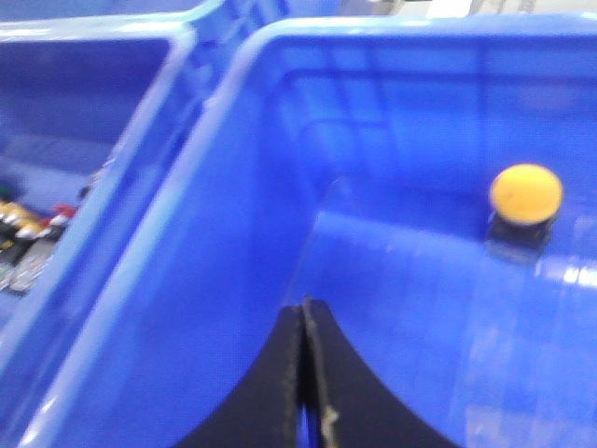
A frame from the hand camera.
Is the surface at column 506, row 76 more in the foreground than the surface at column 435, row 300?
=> yep
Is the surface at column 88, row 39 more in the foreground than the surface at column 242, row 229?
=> nope
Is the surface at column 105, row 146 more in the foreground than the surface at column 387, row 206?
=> nope
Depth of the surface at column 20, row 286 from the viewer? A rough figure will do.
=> about 17 inches
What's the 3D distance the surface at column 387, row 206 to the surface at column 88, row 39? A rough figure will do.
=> about 10 inches
